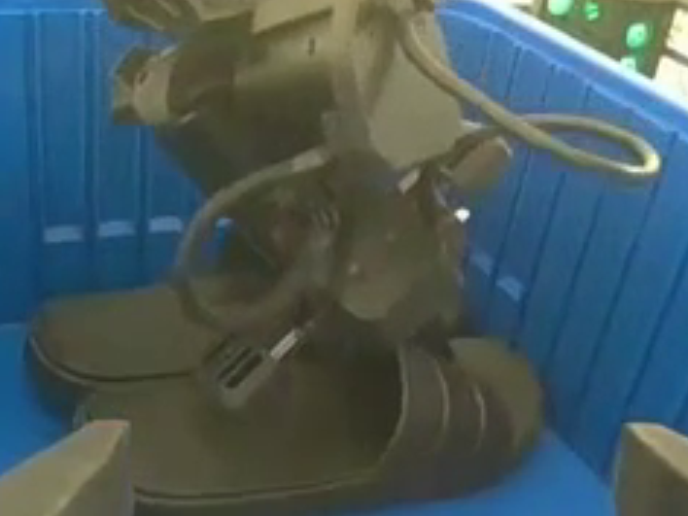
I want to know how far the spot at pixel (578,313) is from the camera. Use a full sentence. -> Looking through the camera, the spot at pixel (578,313) is about 514 millimeters away.
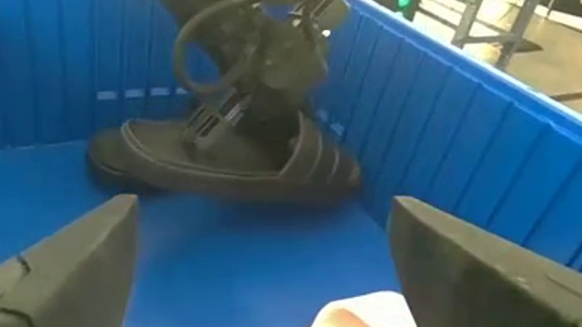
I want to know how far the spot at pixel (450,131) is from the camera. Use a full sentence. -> Looking through the camera, the spot at pixel (450,131) is about 443 millimeters away.
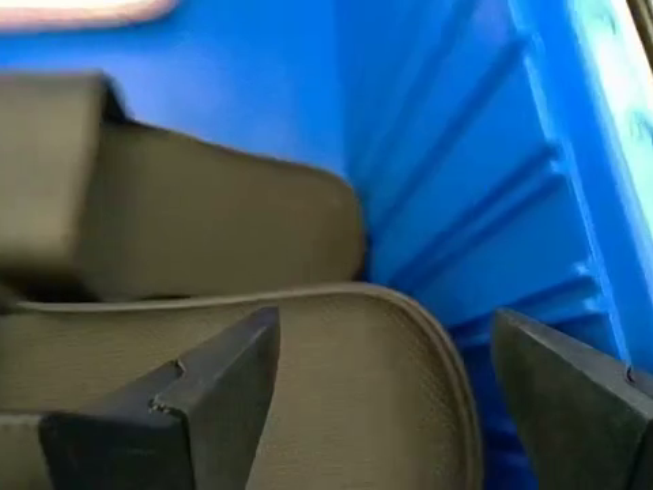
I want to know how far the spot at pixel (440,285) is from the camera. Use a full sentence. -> Looking through the camera, the spot at pixel (440,285) is about 170 millimeters away.
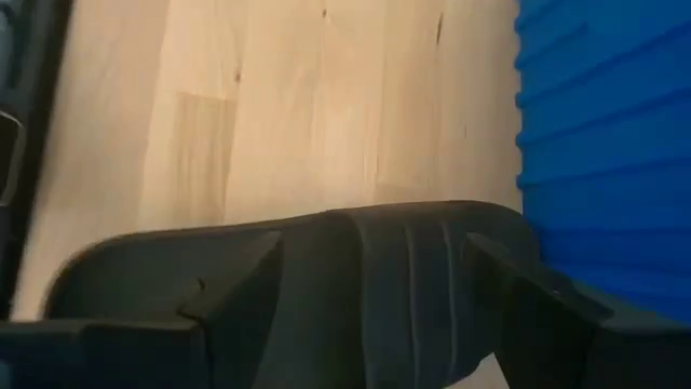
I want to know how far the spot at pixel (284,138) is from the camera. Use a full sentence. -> Looking through the camera, the spot at pixel (284,138) is about 227 millimeters away.
